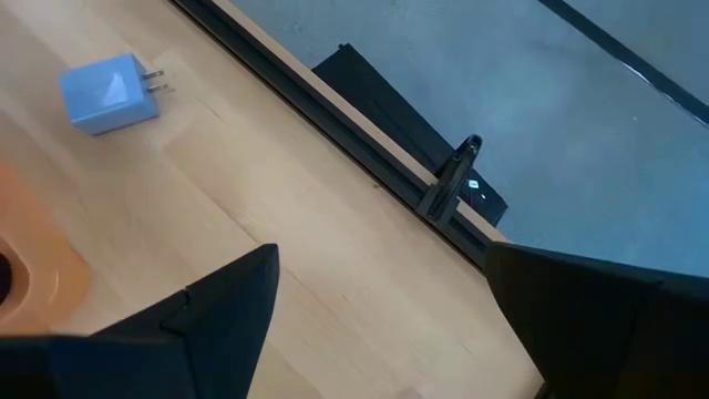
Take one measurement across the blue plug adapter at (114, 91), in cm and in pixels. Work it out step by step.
Actual size ≈ 5.0 cm
Edge pixels: (105, 60), (124, 126)
Size in pixels = √((124 − 105)² + (126 − 60)²) = 69 px
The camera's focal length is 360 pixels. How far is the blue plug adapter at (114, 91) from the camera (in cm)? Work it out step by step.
Depth = focal length × actual size / size in pixels = 360 × 5.0 / 69 = 26.1 cm
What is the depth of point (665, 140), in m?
1.28
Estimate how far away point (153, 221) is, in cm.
27.7
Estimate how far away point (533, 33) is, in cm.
134.4
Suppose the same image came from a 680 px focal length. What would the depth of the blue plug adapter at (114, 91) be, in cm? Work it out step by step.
Depth = focal length × actual size / size in pixels = 680 × 5.0 / 69 = 49.3 cm
